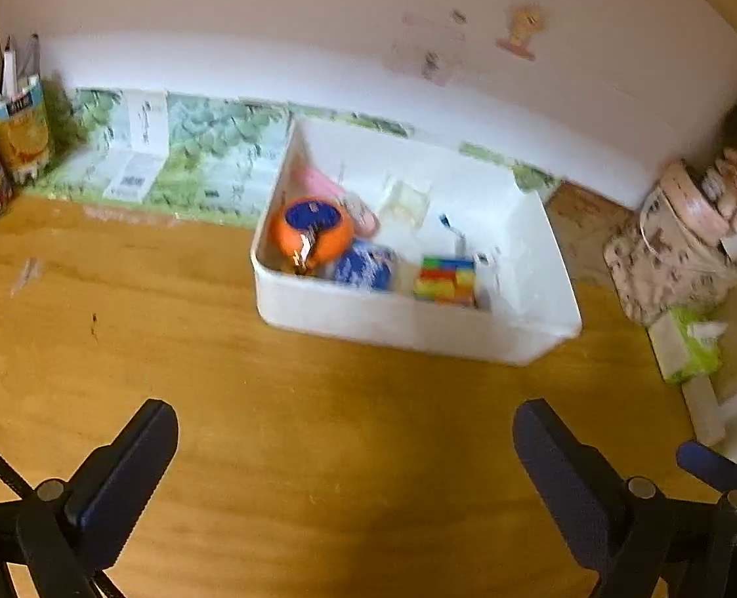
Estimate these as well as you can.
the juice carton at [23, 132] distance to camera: 31.8 centimeters
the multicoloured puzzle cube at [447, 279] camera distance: 37.4 centimeters
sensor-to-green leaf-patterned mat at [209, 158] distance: 46.9 centimeters
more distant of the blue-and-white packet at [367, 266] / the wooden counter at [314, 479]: the blue-and-white packet
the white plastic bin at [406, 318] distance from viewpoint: 33.8 centimeters
